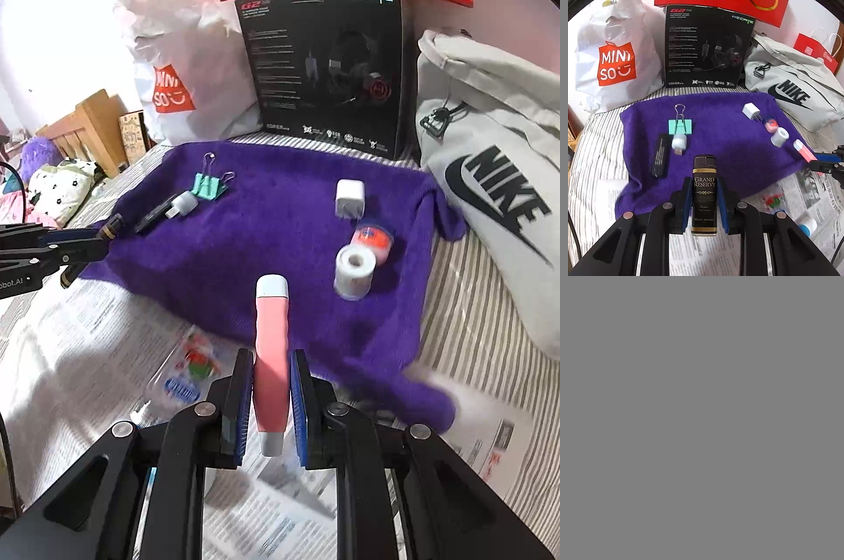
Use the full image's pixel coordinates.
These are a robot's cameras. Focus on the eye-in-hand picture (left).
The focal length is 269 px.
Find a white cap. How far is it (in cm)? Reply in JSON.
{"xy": [272, 286], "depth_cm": 13.2}
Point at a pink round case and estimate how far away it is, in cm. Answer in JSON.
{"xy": [373, 238], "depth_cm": 20.4}
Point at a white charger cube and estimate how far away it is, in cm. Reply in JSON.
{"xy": [350, 197], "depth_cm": 22.7}
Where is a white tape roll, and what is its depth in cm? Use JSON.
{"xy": [354, 267], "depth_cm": 19.1}
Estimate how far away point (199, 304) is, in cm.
18.4
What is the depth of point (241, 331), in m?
0.174
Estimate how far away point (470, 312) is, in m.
0.181
